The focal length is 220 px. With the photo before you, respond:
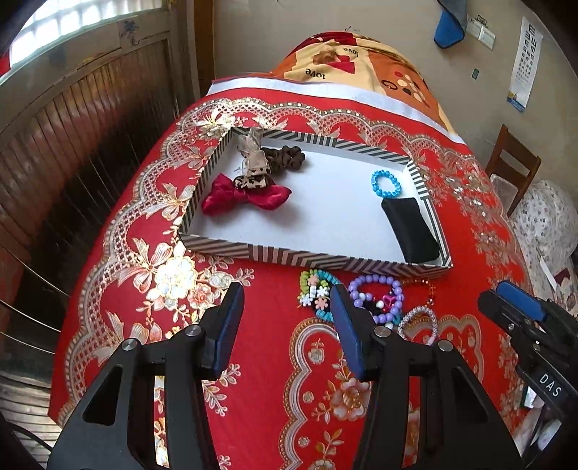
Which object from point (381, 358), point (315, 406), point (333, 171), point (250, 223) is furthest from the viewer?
point (333, 171)

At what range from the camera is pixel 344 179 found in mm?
339

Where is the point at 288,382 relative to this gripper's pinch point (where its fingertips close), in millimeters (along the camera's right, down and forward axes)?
(2, 104, 50)

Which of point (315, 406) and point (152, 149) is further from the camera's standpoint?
point (152, 149)

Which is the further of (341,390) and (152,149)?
(152,149)

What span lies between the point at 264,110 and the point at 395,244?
360 millimetres

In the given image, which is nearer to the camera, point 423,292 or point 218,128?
point 423,292

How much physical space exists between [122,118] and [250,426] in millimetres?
602

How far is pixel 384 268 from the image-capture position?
0.230 metres

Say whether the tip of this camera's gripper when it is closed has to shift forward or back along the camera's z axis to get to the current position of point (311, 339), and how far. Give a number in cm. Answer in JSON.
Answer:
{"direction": "forward", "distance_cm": 7.6}

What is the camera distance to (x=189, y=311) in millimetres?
210

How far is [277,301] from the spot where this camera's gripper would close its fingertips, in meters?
0.102

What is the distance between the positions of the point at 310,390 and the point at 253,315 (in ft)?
0.317

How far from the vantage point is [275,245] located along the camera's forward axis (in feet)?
0.858

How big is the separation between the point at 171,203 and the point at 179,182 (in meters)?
0.045

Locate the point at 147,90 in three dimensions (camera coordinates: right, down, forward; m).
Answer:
(-0.363, -0.383, 0.407)

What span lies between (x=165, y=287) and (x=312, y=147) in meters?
0.313

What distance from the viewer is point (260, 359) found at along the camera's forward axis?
192mm

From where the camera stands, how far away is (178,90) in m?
0.544

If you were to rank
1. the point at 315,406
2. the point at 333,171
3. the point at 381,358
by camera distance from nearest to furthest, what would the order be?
the point at 381,358
the point at 315,406
the point at 333,171

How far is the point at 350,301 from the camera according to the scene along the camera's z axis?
100mm

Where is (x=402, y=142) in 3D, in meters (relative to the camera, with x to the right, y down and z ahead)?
(0.264, -0.214, 0.424)

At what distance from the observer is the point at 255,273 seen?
242mm

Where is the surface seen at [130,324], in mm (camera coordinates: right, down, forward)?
(-173, 97, 190)

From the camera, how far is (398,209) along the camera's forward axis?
280 millimetres

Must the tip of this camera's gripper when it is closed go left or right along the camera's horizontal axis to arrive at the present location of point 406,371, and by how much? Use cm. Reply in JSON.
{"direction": "right", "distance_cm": 4.0}

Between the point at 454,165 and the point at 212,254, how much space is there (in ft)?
1.912
